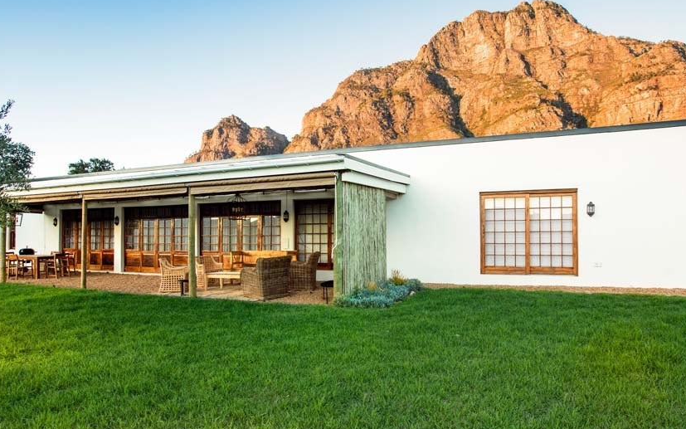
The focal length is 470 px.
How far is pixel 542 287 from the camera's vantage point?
10233 millimetres

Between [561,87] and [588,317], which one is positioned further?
[561,87]

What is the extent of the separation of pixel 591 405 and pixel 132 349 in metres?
4.75

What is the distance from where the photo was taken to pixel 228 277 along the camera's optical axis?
414 inches

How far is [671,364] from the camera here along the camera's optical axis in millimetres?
4690

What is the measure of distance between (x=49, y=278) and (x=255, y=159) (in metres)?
6.98

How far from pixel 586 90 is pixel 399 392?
78.0 metres

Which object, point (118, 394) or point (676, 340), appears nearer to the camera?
point (118, 394)

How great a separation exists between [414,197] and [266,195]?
4.05m

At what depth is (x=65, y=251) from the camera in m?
14.7

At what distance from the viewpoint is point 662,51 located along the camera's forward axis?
6875 cm

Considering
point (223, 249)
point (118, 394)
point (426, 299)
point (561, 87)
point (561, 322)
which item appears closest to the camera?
point (118, 394)

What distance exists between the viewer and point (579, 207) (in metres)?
10.3

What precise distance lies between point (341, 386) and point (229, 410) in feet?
3.34

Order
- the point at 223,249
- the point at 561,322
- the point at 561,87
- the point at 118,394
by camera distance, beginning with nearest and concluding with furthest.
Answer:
the point at 118,394
the point at 561,322
the point at 223,249
the point at 561,87

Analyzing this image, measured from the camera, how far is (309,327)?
6.64 m

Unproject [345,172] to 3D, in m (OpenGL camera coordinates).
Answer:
(0.04, 0.77, -8.58)

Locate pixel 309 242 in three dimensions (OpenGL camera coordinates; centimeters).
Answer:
(-89, -75, -1265)

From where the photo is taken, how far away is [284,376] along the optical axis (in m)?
4.49

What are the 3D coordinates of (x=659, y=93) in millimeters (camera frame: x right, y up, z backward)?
(41772, 16019, -62703)

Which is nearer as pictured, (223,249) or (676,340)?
(676,340)

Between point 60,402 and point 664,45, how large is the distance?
86.2 m

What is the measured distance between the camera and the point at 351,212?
8851mm
